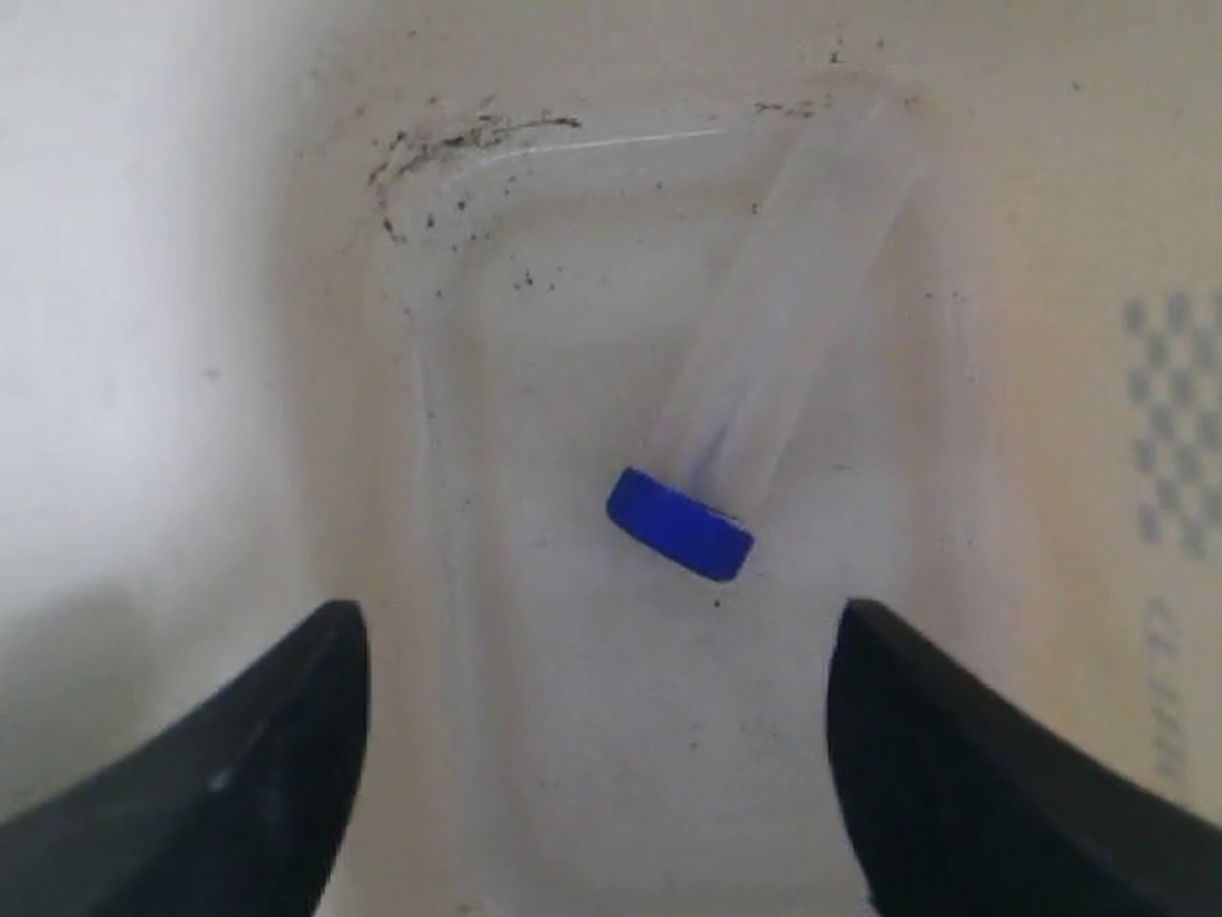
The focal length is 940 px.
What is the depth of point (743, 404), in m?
0.23
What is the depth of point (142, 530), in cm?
14.4
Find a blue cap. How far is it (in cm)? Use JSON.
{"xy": [684, 530], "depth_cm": 20.1}
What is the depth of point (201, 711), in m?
0.09
